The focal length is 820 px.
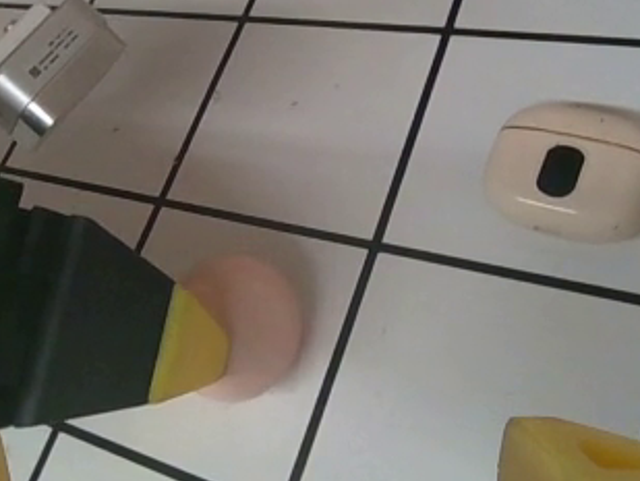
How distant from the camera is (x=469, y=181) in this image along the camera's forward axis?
30.9 centimetres

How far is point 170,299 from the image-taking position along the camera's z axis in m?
0.239

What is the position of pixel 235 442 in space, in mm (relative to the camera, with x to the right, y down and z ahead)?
(-30, 71, 293)

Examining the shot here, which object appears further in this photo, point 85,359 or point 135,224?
point 135,224

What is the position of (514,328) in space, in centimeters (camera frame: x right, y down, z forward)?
(6.3, 2.8, 28.1)

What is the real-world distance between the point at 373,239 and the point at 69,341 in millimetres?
129

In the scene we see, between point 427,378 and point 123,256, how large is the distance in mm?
112

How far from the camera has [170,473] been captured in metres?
0.295

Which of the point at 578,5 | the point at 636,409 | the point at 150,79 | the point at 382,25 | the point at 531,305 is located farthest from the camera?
the point at 150,79

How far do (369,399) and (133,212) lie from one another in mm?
135

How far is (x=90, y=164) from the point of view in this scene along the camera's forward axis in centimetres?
37.2

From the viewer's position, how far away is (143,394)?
0.235 m

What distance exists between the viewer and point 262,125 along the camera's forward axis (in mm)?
351

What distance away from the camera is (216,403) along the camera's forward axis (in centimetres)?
30.1

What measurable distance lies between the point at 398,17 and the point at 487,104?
0.207 feet

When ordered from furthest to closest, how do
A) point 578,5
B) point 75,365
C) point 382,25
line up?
point 382,25, point 578,5, point 75,365

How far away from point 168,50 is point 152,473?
0.200 meters

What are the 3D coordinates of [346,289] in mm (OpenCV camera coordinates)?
(9, 17, 305)

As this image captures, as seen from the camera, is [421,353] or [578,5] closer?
[421,353]

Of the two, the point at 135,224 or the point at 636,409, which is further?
the point at 135,224

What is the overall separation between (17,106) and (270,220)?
127 millimetres

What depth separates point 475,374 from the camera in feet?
0.912

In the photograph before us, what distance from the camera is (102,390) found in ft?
0.748
